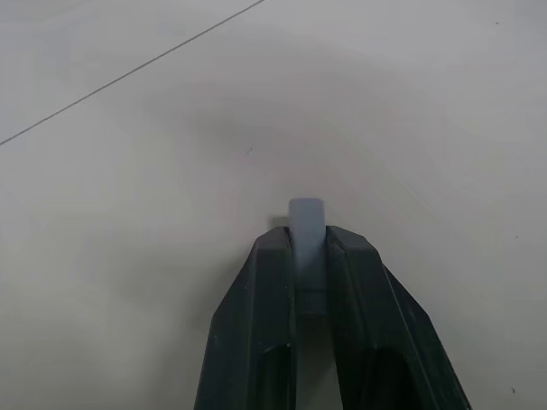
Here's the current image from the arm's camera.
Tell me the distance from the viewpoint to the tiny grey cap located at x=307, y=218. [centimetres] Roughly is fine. Roughly 9 centimetres from the viewpoint.
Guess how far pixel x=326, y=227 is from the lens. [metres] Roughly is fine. That's 0.09 metres.
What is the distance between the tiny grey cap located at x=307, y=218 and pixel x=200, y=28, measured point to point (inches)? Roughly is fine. I get 5 inches.
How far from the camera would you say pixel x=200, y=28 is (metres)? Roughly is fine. The camera is 0.16 metres from pixel x=200, y=28.
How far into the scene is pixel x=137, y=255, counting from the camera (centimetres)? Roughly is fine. The camera is 10 centimetres from pixel x=137, y=255.
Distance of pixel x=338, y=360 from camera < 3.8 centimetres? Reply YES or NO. NO
